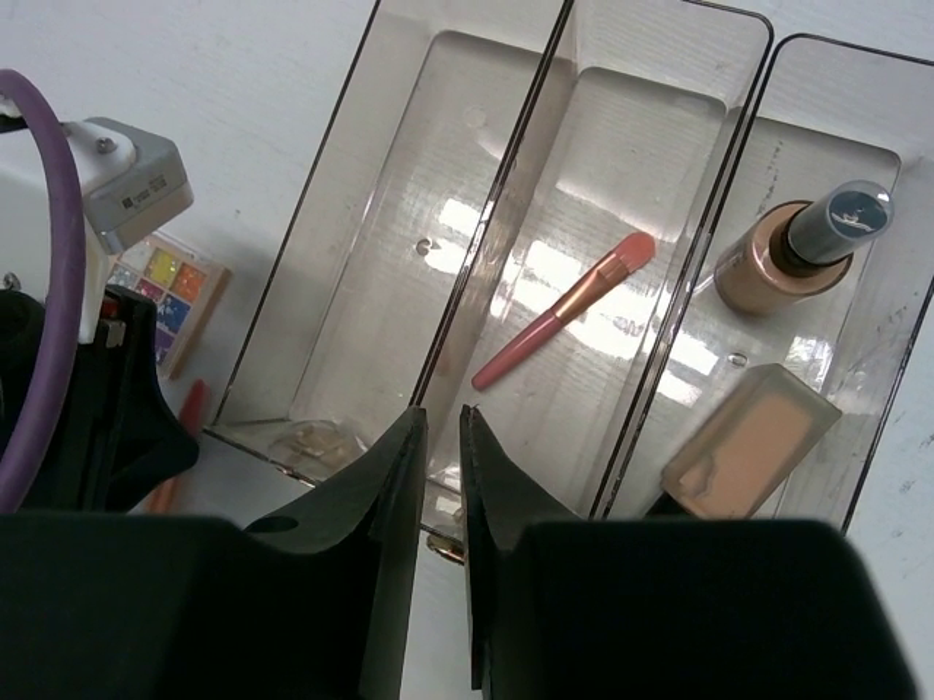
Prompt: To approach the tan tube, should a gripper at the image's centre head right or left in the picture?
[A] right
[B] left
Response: [A]

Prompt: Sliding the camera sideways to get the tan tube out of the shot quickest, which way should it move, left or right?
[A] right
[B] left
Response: [B]

